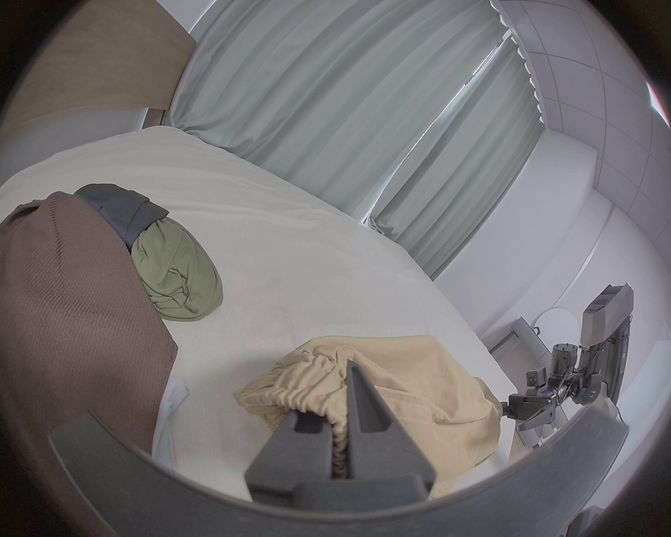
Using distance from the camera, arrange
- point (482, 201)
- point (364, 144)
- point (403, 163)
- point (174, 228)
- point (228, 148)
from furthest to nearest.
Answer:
point (482, 201) > point (403, 163) > point (364, 144) > point (228, 148) > point (174, 228)

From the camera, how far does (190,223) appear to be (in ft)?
0.846

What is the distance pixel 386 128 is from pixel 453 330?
118.9 cm

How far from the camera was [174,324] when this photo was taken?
0.145 metres

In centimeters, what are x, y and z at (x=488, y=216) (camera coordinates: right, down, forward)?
(176.1, -60.8, 165.7)

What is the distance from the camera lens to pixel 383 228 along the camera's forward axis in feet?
4.744

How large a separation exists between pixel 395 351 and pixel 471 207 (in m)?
2.025

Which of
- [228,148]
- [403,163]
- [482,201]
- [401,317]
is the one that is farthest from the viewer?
[482,201]

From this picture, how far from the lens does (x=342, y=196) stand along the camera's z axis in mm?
1201

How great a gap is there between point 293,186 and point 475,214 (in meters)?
1.860

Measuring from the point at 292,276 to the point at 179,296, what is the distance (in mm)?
196

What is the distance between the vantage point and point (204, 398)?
0.380 ft

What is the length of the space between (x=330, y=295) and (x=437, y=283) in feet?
6.939

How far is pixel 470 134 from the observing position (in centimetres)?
101.7

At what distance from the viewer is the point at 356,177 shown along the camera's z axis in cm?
112.9

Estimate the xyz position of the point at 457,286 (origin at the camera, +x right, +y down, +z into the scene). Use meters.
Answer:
(1.442, 0.207, 1.884)

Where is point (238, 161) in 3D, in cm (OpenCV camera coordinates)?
(-47.3, -52.4, 74.1)

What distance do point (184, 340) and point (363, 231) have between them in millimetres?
1031

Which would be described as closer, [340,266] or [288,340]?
[288,340]

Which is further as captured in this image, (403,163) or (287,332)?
(403,163)

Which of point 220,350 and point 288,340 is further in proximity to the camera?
point 288,340

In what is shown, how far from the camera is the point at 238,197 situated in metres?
0.439

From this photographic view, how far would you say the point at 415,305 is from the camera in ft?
1.967
